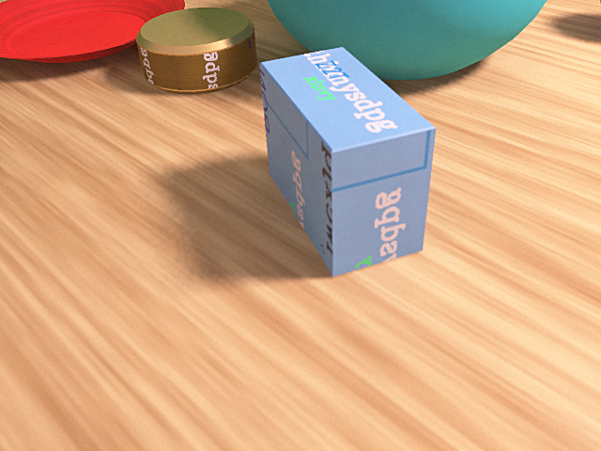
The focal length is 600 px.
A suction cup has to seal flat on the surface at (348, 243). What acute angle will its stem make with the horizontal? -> 0°
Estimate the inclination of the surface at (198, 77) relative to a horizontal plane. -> 90°
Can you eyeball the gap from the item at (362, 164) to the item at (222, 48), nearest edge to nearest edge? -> 4 inches
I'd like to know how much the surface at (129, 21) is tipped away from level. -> 0°
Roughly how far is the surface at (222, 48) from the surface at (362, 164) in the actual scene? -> 8 inches
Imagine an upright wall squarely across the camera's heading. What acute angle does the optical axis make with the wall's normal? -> 38°
